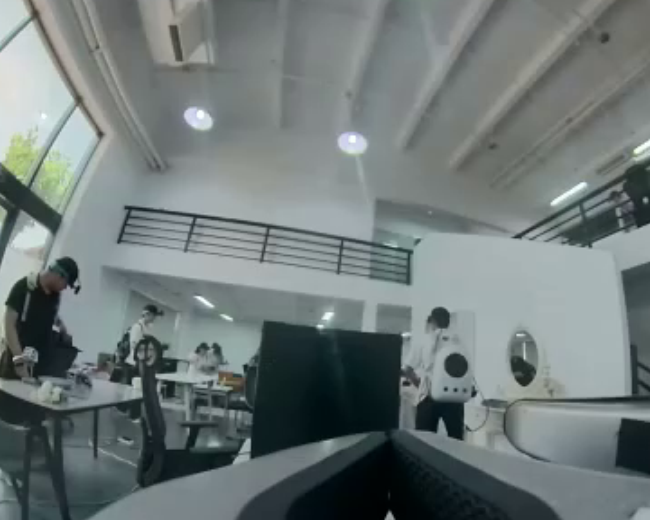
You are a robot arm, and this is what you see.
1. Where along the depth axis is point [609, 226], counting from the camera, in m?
About 2.665 metres
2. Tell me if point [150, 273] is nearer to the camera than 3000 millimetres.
Nope
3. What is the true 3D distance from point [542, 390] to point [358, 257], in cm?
About 442.0 centimetres
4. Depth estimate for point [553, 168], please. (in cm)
About 523.1 centimetres
